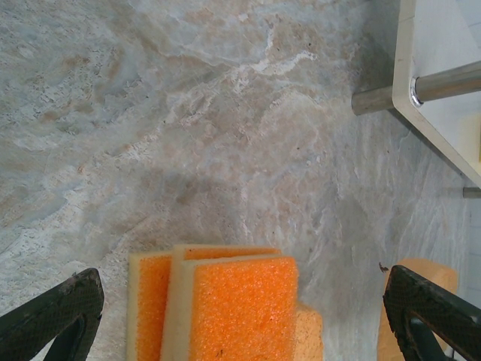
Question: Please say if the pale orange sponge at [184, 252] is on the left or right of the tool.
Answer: left

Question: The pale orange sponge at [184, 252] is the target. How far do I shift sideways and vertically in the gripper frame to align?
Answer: left by 0.031 metres, down by 0.031 metres

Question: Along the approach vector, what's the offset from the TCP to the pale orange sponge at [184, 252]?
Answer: approx. 0.051 metres

